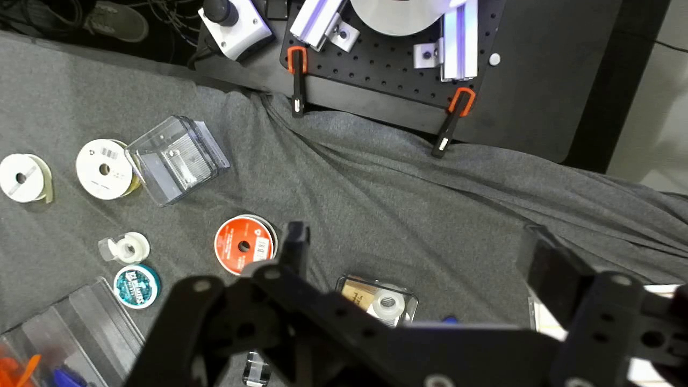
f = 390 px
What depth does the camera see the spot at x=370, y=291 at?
Estimated at 64.8 cm.
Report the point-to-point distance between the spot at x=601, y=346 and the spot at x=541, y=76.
It's about 60.7 cm.
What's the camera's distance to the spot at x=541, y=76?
That's 59.5 cm.
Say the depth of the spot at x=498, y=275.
Around 64.9 cm.
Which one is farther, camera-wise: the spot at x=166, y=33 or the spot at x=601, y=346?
I think the spot at x=166, y=33.
